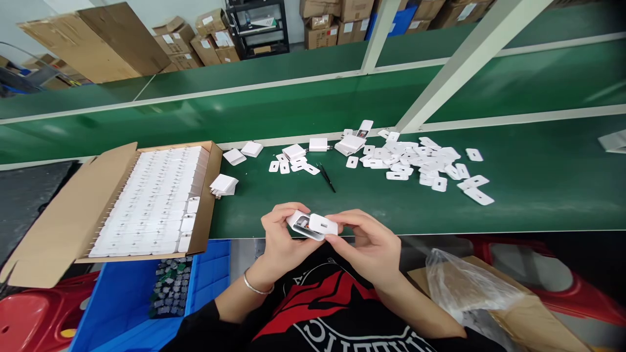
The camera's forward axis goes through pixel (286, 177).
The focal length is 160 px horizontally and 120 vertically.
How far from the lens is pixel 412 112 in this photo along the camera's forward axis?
392 millimetres

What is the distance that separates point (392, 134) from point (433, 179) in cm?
19.3

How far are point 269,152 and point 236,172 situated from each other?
0.435 ft

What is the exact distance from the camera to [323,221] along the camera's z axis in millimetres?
202

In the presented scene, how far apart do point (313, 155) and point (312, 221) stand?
0.314 m

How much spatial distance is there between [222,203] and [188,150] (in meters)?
0.241

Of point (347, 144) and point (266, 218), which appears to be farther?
point (347, 144)

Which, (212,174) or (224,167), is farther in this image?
(224,167)

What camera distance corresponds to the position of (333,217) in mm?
205

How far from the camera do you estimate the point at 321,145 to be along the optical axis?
45.1 cm

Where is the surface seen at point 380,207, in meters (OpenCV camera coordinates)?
(0.220, 0.094, 0.362)

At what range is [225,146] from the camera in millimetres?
536

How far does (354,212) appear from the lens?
21.0 centimetres

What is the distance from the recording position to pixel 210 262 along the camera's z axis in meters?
0.845

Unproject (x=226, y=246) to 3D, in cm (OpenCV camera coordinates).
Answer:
(-39.4, 60.2, 102.1)

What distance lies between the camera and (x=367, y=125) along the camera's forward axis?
1.422ft

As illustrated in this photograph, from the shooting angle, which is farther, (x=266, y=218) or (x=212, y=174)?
(x=212, y=174)

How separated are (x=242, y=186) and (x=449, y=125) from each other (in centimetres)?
64.6

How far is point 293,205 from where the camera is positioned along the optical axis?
23.5cm

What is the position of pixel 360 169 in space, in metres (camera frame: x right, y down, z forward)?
(0.202, -0.028, 0.419)

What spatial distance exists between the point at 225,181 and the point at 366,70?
0.793 metres
